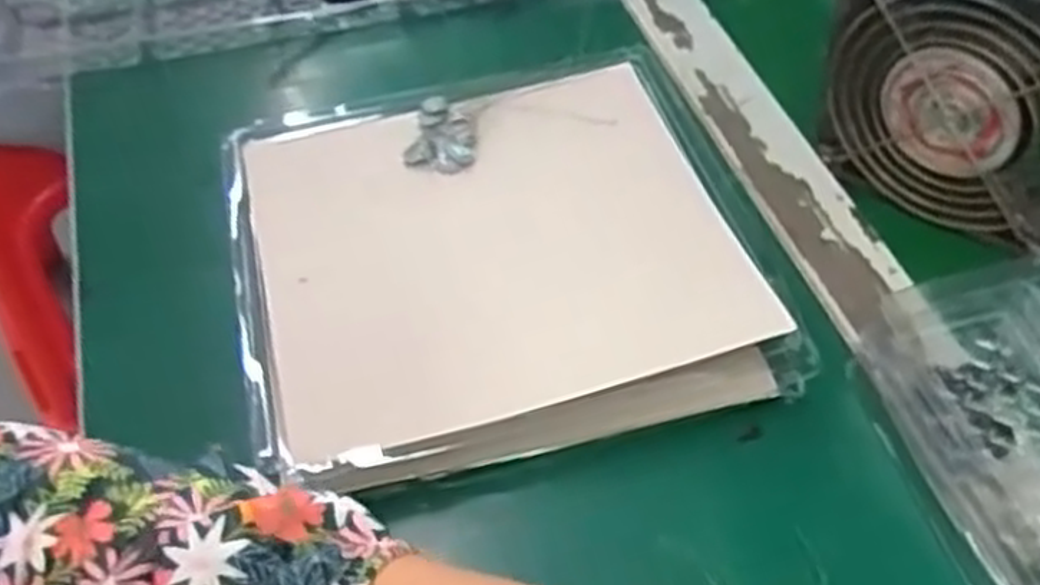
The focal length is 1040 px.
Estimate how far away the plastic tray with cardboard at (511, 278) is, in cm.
43.6
